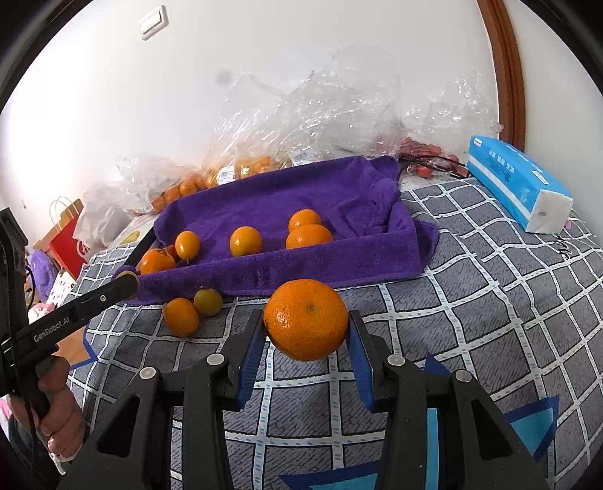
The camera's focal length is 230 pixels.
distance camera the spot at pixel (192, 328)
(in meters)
0.168 m
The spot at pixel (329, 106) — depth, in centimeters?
30.7 cm
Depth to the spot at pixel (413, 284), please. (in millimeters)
167 mm
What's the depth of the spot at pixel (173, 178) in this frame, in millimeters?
429 mm
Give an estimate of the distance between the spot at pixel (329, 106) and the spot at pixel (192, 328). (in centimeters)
35.0 cm
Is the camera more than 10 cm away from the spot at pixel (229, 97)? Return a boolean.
True
